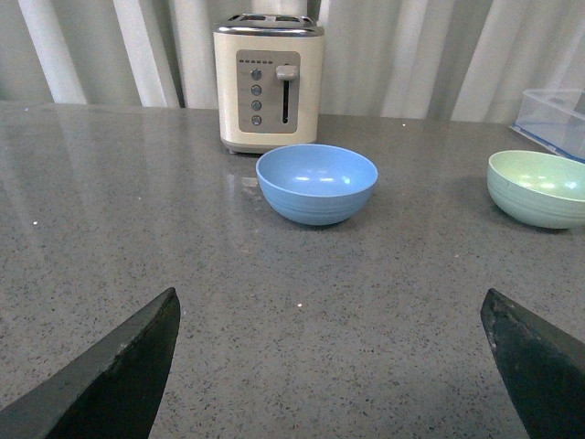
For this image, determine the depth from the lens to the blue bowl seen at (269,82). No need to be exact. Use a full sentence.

The depth of the blue bowl seen at (269,82) is 0.49 metres.

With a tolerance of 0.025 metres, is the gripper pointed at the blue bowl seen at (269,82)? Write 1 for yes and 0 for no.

0

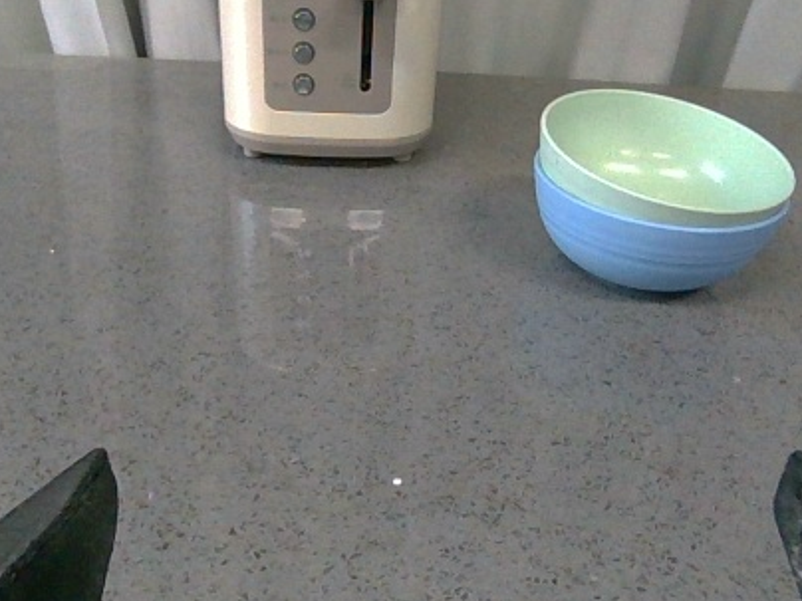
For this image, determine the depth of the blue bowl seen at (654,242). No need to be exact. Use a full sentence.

The depth of the blue bowl seen at (654,242) is 0.39 metres.

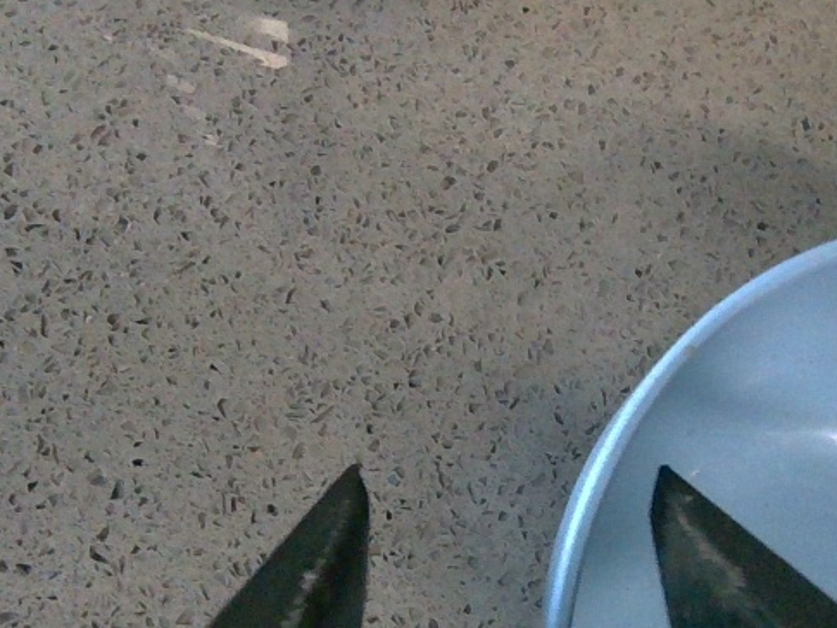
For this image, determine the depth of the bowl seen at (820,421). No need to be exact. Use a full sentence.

The depth of the bowl seen at (820,421) is 0.14 metres.

